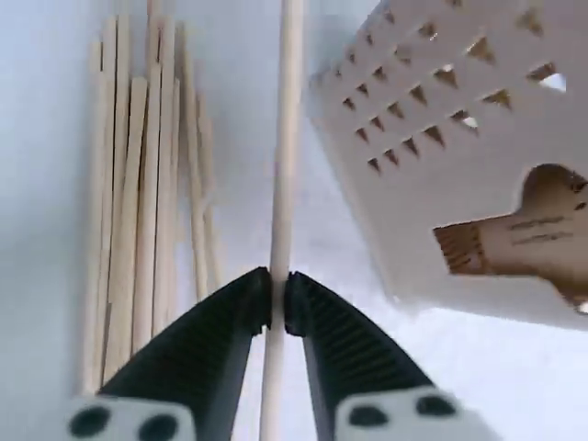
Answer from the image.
What's the range from the camera to the surface at (518, 310)? Reply in plain English.
=> Estimated at 15.1cm.
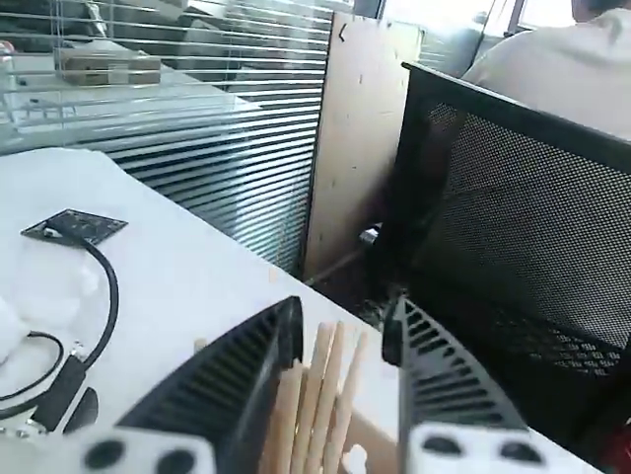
What's the range from the camera to the surface at (432, 299)? Reply in plain English.
=> Estimated at 78.5cm.
